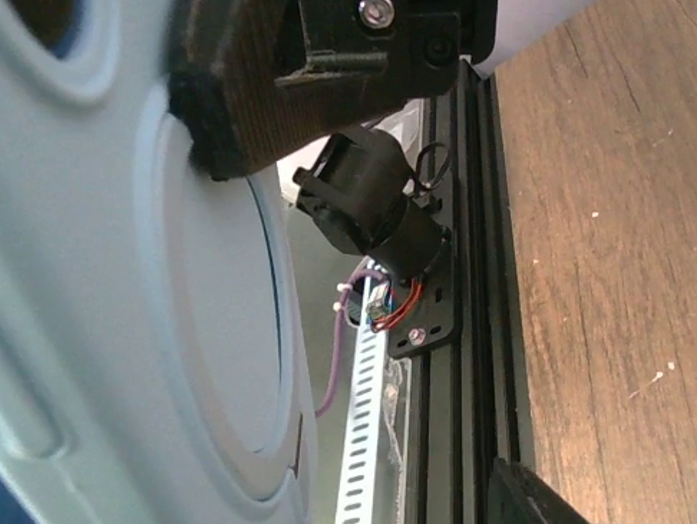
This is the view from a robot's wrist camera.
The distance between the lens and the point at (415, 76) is 4.7 in.
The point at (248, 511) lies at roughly 2.8 in from the camera.
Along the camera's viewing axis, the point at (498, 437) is 14.5 in out.
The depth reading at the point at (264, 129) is 2.9 in.
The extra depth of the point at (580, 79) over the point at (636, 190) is 4.5 in.
